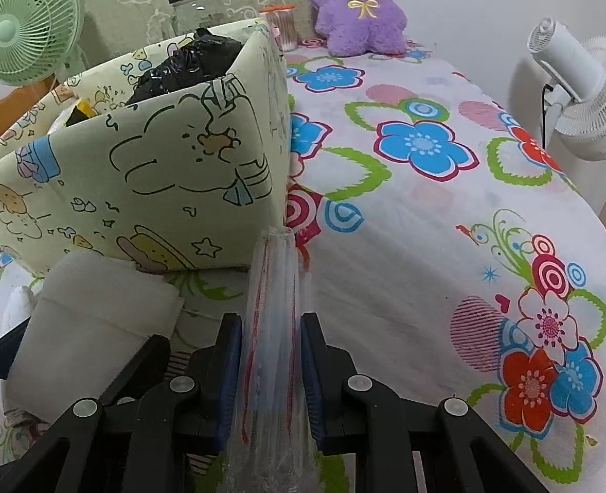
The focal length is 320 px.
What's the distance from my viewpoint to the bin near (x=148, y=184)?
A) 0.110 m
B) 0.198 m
A

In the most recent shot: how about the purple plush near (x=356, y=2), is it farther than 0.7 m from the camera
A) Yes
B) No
B

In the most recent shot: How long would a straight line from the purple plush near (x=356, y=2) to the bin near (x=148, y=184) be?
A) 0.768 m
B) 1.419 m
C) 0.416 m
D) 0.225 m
C

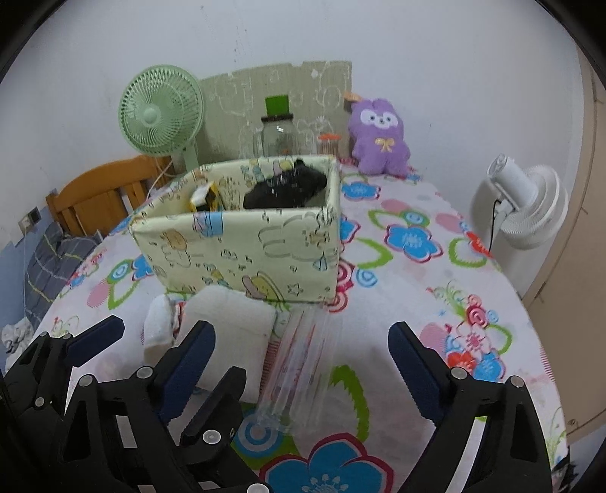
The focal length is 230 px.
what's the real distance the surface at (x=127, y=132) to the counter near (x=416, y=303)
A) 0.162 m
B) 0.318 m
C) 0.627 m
C

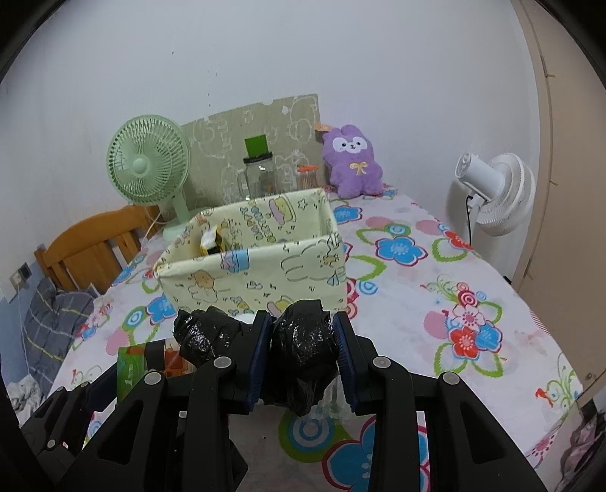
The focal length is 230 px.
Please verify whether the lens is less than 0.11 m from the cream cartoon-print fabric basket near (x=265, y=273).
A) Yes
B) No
B

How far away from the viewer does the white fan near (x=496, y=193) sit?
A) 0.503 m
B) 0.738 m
A

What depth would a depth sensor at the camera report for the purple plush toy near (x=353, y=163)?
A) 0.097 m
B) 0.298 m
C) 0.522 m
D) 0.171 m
C

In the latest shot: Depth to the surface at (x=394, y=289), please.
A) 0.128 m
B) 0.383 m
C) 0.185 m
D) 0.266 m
D

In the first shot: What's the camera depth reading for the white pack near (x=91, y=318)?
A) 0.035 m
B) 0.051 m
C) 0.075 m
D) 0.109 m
D

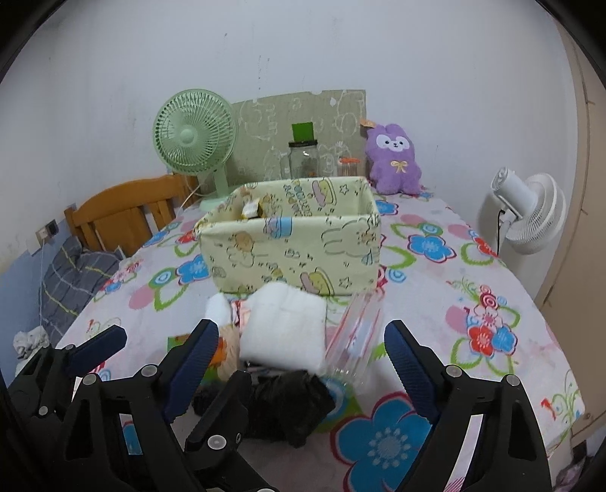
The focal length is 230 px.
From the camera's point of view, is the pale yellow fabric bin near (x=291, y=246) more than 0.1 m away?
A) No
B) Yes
B

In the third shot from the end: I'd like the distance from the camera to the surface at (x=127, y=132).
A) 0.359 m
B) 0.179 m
A

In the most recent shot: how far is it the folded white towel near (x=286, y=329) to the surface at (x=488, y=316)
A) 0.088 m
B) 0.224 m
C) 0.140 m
B

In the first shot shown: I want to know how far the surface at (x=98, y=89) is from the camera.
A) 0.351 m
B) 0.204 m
B

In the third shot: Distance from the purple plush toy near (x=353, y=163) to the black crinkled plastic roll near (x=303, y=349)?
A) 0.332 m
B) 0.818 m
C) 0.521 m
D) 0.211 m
C

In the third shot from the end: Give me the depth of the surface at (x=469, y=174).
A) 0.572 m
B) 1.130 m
A

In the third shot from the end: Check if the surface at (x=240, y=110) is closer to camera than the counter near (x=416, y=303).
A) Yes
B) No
B

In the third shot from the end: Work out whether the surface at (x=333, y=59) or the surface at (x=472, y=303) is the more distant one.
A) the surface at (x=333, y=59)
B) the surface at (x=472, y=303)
A

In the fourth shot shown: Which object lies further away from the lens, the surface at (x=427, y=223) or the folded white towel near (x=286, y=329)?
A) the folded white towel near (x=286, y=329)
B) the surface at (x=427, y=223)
B

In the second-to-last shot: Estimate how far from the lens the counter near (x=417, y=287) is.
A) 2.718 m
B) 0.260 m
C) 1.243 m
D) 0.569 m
B

